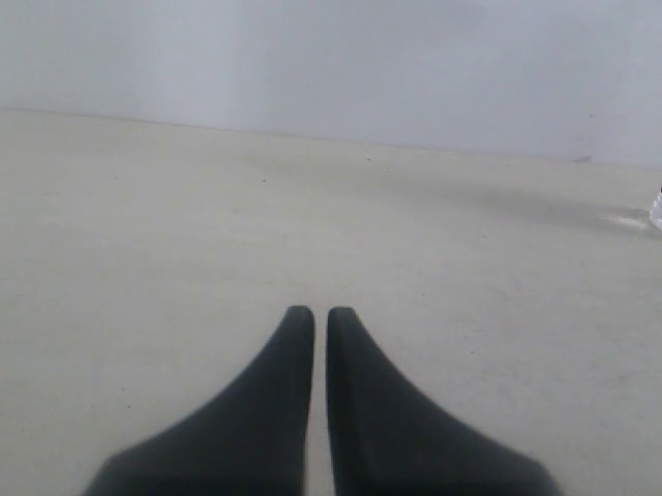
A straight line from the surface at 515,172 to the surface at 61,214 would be 21.0 in long.
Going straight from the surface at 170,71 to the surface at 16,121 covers 7.9 in.
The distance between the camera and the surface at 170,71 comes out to 24.9 in.
